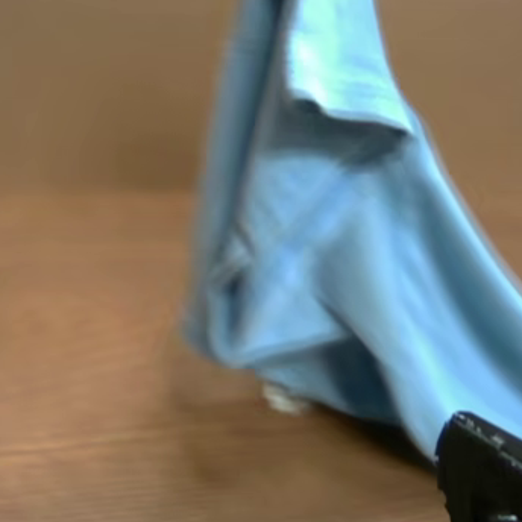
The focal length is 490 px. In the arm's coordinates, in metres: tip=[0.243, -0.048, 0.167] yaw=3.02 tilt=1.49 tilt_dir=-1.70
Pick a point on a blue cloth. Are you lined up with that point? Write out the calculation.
Blue cloth: at (363, 301)
Where the gripper would land if it went straight down: below the picture
Gap right in the picture ≈ 0.085 m
Gap up in the picture ≈ 0.130 m
Picture right, in the arm's axes = (cos(yaw), sin(yaw)) = (cos(3.02), sin(3.02)) = (-0.993, 0.121)
Picture up, in the arm's axes = (-sin(yaw), cos(yaw)) = (-0.121, -0.993)
Move = gap right × picture right + gap up × picture up = 0.085 × (-0.993, 0.121) + 0.130 × (-0.121, -0.993) = (-0.100, -0.119) m
New position = tip + move = (0.243, -0.048) + (-0.100, -0.119) = (0.143, -0.167) m
Length of the move = √((-0.100)² + (-0.119)²) = 0.155 m
Lined up (within 0.02 m)? 0.155 ≥ 0.02, so no
